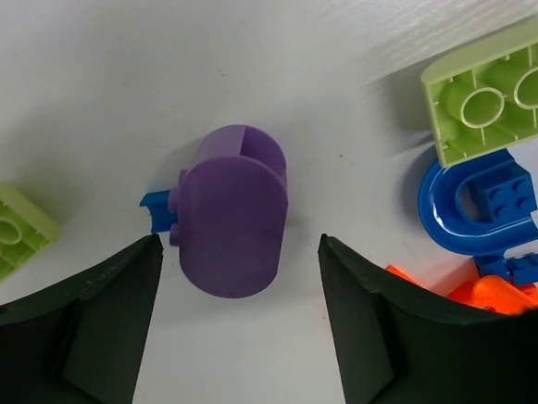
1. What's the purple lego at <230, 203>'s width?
4.4 cm.
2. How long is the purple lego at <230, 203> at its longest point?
6.8 cm.
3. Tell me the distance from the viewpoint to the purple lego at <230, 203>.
12.7 cm.
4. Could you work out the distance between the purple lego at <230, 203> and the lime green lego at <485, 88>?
8.9 cm.
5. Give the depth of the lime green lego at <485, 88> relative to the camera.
11.1 cm.
